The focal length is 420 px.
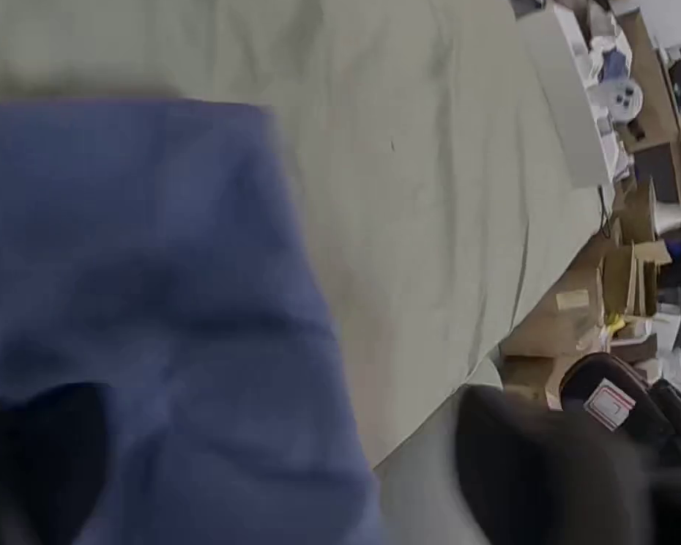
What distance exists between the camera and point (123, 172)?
0.126 metres

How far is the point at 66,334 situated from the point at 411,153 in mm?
235

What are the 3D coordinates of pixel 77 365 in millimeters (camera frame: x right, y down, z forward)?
(-87, 35, 120)

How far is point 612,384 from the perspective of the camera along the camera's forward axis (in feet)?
0.565

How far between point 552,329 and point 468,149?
1.100 m

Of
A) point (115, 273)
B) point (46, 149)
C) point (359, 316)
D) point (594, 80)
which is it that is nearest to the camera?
point (46, 149)

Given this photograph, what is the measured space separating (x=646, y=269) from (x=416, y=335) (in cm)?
169.9

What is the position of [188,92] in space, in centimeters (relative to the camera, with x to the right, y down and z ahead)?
(-6.6, -7.7, 16.0)

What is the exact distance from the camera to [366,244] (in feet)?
0.784

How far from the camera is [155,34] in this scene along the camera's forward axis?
14.8 cm

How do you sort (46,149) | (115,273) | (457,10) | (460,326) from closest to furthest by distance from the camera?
(46,149)
(115,273)
(460,326)
(457,10)

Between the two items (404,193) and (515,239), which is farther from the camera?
(515,239)

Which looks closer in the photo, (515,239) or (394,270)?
(394,270)

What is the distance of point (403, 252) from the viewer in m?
0.263

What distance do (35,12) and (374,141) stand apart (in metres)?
0.199

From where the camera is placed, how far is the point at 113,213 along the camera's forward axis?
12.7 centimetres

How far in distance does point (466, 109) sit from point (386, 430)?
270 mm

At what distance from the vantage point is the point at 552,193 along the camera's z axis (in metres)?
0.502

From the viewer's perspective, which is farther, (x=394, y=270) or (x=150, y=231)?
(x=394, y=270)

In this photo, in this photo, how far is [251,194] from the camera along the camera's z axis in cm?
16.4

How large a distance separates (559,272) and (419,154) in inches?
13.21

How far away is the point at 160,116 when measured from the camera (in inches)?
5.23

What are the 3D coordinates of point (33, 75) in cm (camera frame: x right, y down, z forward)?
(-11.3, -7.0, 11.3)
